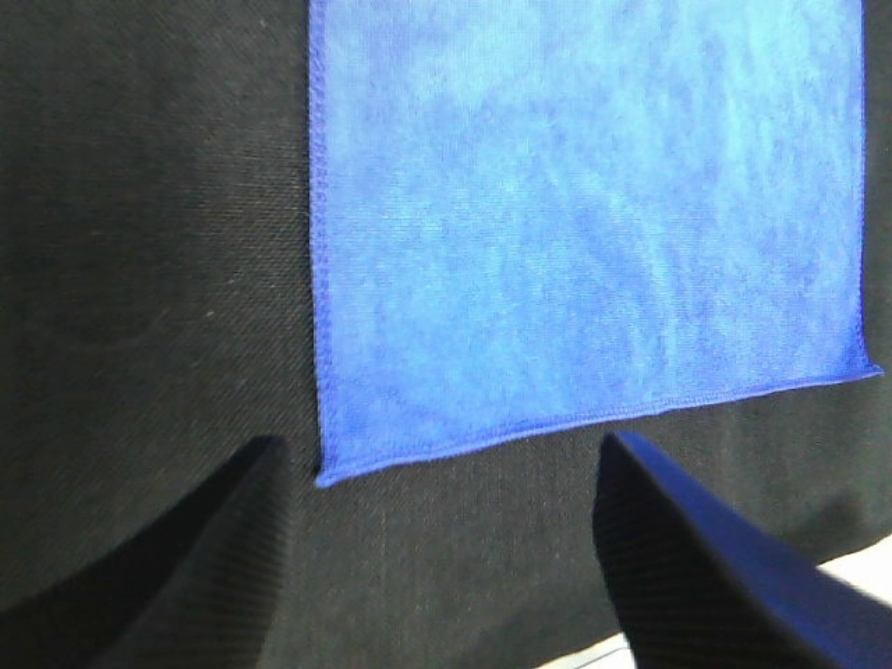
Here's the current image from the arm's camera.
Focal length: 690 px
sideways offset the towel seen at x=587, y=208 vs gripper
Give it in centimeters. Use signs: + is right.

+6

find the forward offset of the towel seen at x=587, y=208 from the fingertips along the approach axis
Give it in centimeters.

18

